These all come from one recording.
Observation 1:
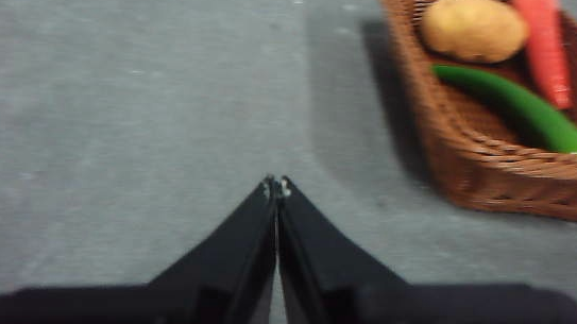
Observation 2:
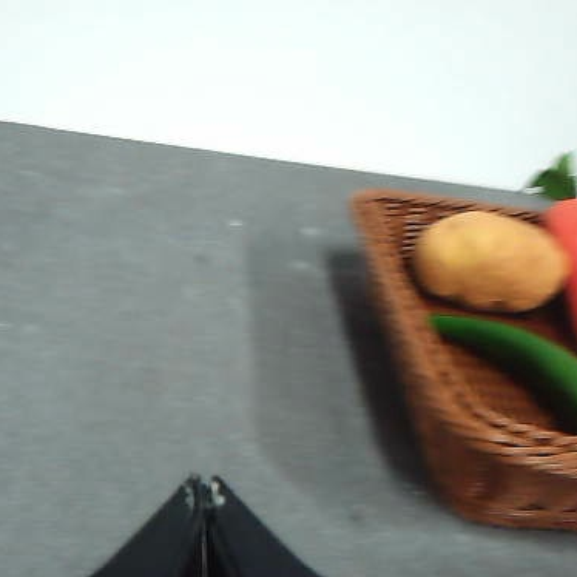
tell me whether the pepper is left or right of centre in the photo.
right
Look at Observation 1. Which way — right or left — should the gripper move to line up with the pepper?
right
